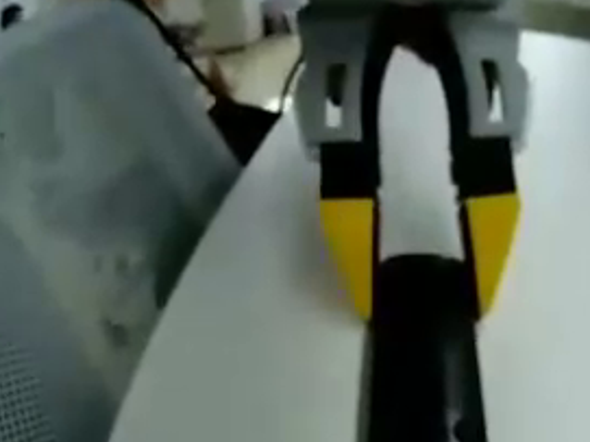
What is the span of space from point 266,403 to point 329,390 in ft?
0.08

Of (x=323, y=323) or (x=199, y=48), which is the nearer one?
(x=323, y=323)

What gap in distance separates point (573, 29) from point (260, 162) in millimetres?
2045

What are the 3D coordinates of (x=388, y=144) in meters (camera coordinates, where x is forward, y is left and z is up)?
(0.304, -0.060, 0.052)

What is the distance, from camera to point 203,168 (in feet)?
0.97

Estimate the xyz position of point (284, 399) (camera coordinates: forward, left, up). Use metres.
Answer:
(0.158, 0.006, -0.063)

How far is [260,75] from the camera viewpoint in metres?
2.93

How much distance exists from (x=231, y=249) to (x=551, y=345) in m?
0.16

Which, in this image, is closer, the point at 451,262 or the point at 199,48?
the point at 451,262

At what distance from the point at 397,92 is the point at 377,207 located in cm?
23.6

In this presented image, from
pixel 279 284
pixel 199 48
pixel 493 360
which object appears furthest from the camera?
pixel 199 48

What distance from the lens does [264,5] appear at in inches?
148.17

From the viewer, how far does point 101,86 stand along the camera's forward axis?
0.24 meters

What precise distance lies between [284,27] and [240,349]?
4.10 meters

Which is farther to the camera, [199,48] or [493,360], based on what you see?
[199,48]

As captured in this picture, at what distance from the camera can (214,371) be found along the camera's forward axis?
0.571 ft

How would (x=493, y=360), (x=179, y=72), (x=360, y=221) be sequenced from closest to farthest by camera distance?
(x=493, y=360)
(x=360, y=221)
(x=179, y=72)

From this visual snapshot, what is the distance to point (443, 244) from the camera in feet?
0.69

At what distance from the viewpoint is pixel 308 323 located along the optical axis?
0.608 feet

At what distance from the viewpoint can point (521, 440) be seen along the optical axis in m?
0.12

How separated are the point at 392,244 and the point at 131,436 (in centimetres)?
14.5

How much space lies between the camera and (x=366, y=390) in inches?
6.04

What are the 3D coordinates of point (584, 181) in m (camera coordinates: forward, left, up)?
(0.246, -0.175, 0.033)
